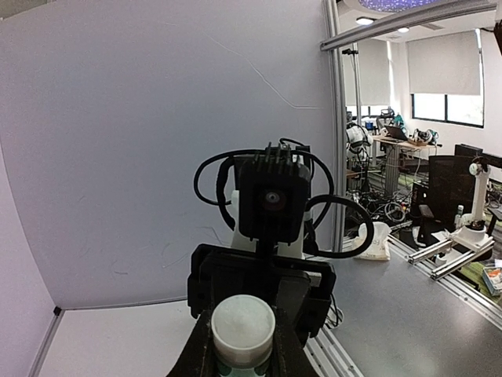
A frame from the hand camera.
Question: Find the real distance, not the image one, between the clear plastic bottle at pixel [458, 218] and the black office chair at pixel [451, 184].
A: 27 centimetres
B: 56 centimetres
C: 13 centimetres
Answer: A

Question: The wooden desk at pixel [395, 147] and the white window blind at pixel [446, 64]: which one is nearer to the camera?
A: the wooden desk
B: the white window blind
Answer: A

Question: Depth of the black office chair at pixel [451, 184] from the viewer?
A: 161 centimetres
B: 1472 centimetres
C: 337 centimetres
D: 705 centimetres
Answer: A

